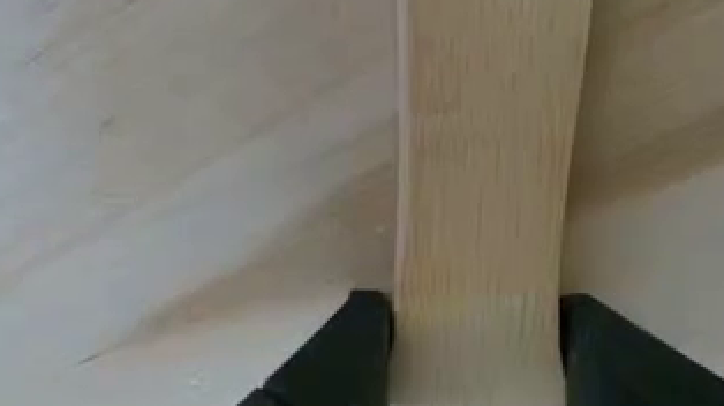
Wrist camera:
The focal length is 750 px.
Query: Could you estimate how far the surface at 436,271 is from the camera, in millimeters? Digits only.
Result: 99
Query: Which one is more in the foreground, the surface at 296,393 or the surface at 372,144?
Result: surface at 296,393
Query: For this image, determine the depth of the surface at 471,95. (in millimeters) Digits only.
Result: 93
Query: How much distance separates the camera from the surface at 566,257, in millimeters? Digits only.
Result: 101
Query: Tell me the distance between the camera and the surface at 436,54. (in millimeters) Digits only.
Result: 92
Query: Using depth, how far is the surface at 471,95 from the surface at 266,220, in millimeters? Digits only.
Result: 34
